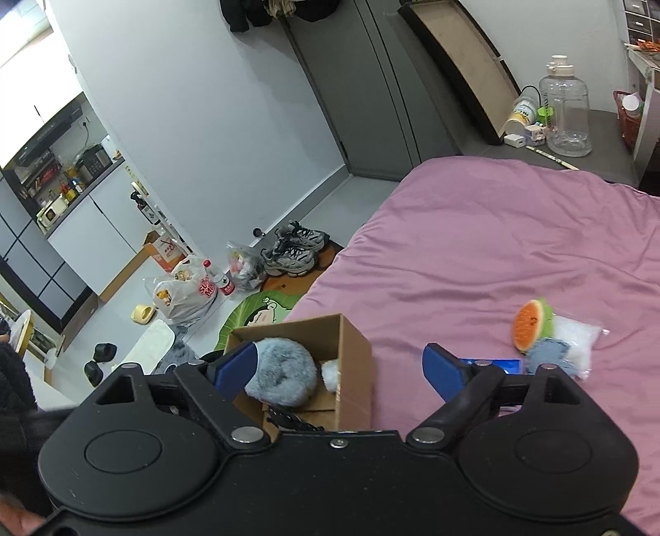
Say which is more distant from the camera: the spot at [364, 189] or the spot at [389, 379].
The spot at [364, 189] is more distant.

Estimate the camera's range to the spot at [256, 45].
1.051 m, roughly.

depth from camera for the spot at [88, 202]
Looks like 1.588 m.

